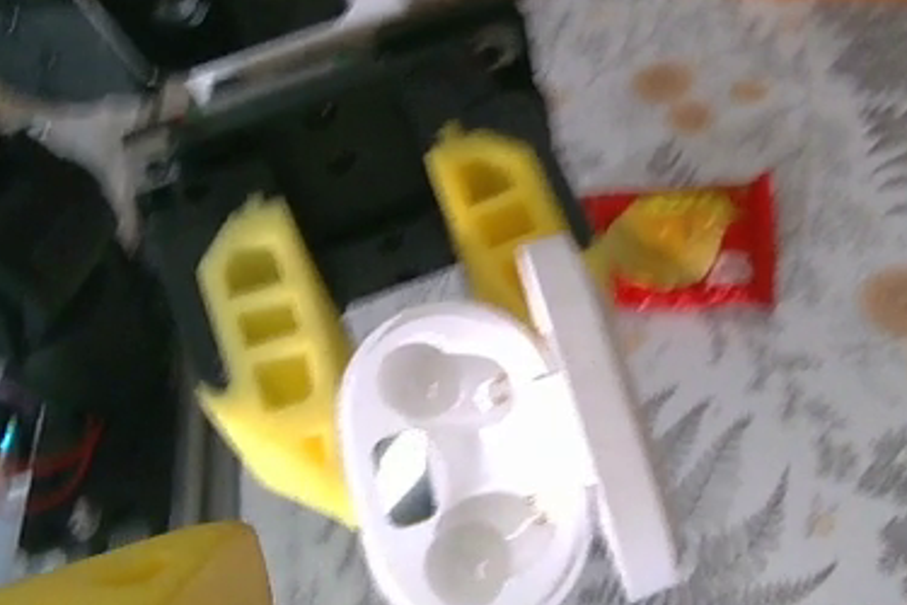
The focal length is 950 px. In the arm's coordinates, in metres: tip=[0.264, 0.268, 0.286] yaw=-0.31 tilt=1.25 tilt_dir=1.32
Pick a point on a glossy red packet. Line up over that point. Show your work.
Glossy red packet: at (697, 245)
Going straight down, the gripper lands: below the image
Error right in the image: about 0.010 m
Error up in the image: about 0.277 m
Image right, in the arm's axes = (cos(yaw), sin(yaw)) = (cos(-0.31), sin(-0.31)) = (0.952, -0.305)
Image up, in the arm's axes = (-sin(yaw), cos(yaw)) = (0.305, 0.952)
Move = error right * image right + error up * image up = 0.010 * (0.952, -0.305) + 0.277 * (0.305, 0.952) = (0.094, 0.261) m
Goal = tip + move = (0.264, 0.268) + (0.094, 0.261) = (0.358, 0.529) m
Distance to move = sqrt(0.094^2 + 0.261^2) = 0.277 m
Lined up already (within 0.02 m)? 0.277 >= 0.02, so no
